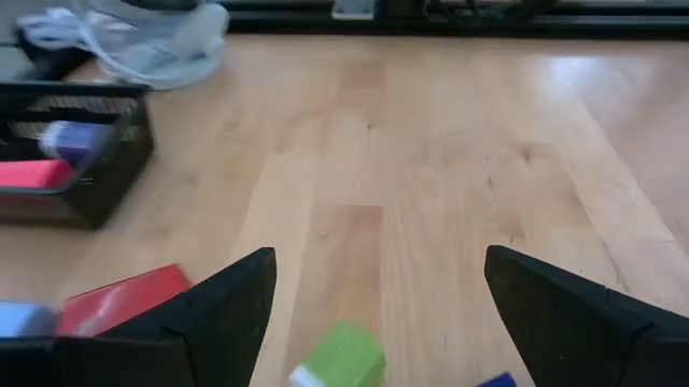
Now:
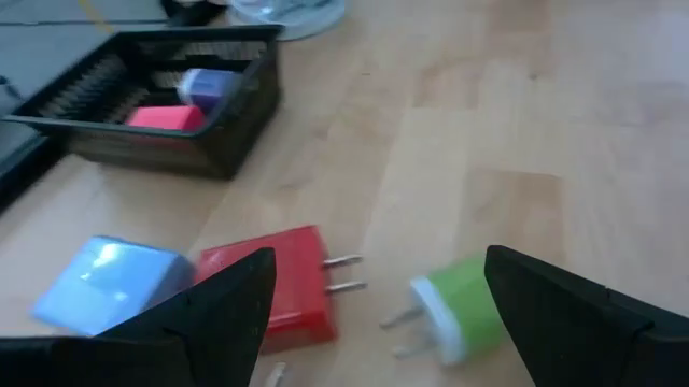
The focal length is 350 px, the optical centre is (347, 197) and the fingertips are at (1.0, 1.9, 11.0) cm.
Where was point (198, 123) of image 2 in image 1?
[65, 176]
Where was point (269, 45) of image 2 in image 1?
[138, 101]
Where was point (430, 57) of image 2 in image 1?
[290, 109]
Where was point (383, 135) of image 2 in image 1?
[248, 180]
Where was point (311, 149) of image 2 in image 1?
[182, 195]
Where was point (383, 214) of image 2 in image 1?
[243, 248]
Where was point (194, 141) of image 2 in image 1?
[61, 196]
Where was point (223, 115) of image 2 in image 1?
[92, 168]
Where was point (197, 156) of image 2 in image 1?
[63, 210]
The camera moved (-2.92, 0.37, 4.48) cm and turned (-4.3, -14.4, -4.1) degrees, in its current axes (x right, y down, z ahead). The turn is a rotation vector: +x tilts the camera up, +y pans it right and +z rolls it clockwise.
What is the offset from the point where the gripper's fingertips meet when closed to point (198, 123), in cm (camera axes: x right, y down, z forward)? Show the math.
Same point in image 1: (65, 176)
Lens distortion: small
With the camera's turn undone = (65, 176) rotated by (4.3, 14.4, 4.1) degrees = (189, 140)
Disparity in y = 140 - 123 = 17 px
Pixels from centre = 140 - 197 = -57 px
Depth = (focal length × move down - pixels from centre × move ahead) / disparity = (350 × 0.37 - (-57) × 4.48) / 17 = (129.5 - (-255.36)) / 17 = 384.86 / 17 = 22.6 cm
Right of the camera = (x - centre x) × depth / focal length = (198 - 347) × 22.6 / 350 = -9.6 cm
Down from the camera = (y - centre y) × depth / focal length = (123 - 197) × 22.6 / 350 = -4.8 cm
From the fingertips = (right, down, depth) - fingertips = (-9.6, -4.8, 22.6) - (1.0, 1.9, 11.0) = (-10.6, -6.7, 11.6) cm
Would closing now pinch that exact spot? no
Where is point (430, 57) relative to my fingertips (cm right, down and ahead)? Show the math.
Same point in image 1: (290, 109)
Lens distortion: small
With the camera's turn undone = (290, 109) rotated by (4.3, 14.4, 4.1) degrees = (386, 80)
Disparity in x = 386 - 430 = -44 px
Pixels from centre = 386 - 347 = 39 px
Depth = (focal length × move right - pixels from centre × move ahead) / disparity = (350 × (-2.92) - 39 × 4.48) / (-44) = (-1022 - 174.72) / (-44) = -1196.72 / (-44) = 27.2 cm
Right of the camera = (x - centre x) × depth / focal length = (430 - 347) × 27.2 / 350 = 6.5 cm
Down from the camera = (y - centre y) × depth / focal length = (57 - 197) × 27.2 / 350 = -10.9 cm
From the fingertips = (right, down, depth) - fingertips = (6.5, -10.9, 27.2) - (1.0, 1.9, 11.0) = (5.5, -12.8, 16.2) cm
Would closing now pinch that exact spot? no
